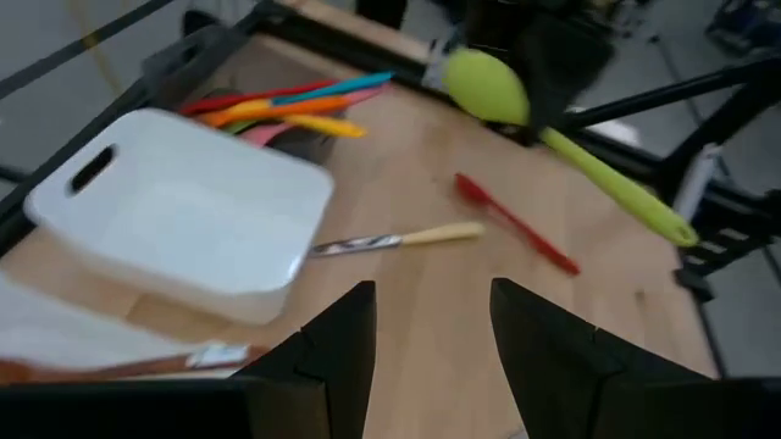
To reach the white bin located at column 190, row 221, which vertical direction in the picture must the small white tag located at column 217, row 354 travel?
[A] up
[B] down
A
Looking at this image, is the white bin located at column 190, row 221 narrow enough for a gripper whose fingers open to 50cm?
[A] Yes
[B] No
A
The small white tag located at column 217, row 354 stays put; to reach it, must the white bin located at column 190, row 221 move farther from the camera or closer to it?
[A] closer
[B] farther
A
